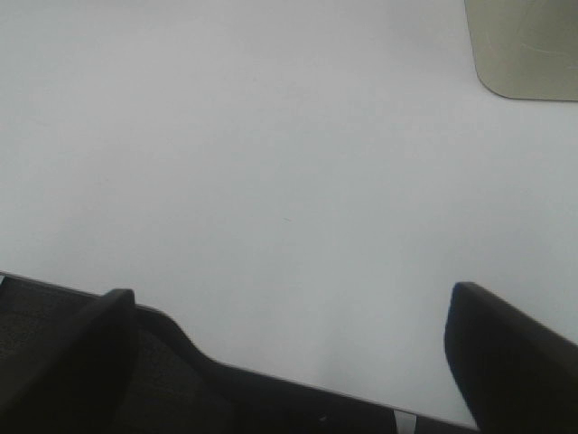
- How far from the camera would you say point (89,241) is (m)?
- Roughly 0.355 m from the viewpoint.
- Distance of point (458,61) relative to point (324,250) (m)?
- Straight line: 0.231 m.
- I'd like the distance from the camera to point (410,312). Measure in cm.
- Estimated at 32.8 cm.
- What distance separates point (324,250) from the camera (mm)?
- It's 350 mm away.
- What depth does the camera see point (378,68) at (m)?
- I'd say 0.429 m.
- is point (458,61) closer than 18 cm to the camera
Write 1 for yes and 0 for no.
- 0
